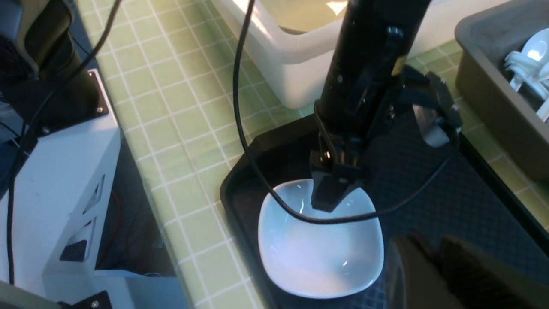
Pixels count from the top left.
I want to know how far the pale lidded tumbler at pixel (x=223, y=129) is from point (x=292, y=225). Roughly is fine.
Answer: I can't spot any pale lidded tumbler.
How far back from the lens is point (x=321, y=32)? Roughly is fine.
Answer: Around 0.39 meters.
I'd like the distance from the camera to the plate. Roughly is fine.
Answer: Estimated at 0.41 meters.
